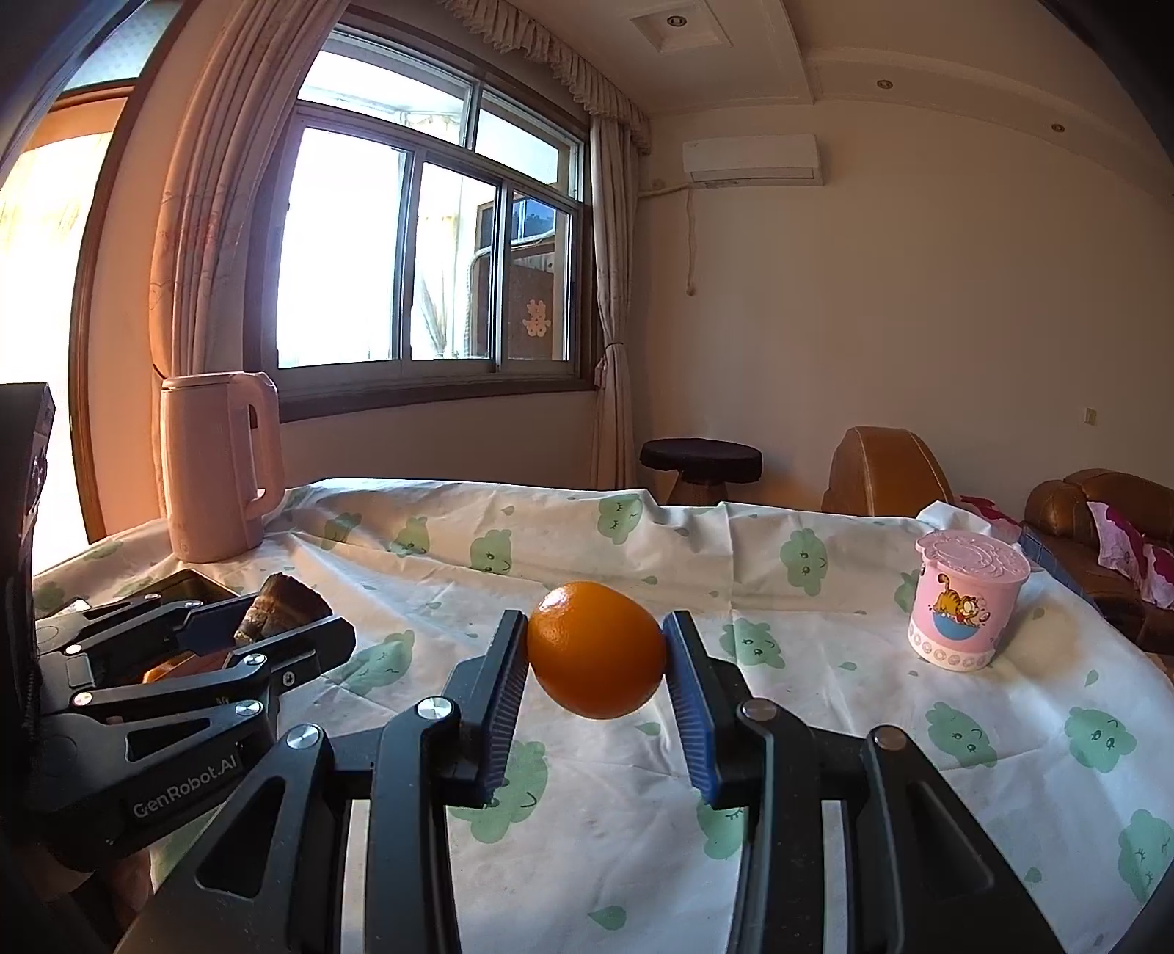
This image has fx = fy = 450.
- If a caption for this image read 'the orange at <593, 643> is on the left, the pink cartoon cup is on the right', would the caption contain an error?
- No.
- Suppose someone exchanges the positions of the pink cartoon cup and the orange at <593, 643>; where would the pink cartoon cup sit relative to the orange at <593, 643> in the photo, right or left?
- Left.
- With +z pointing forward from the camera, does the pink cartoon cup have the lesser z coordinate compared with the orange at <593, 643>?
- No.
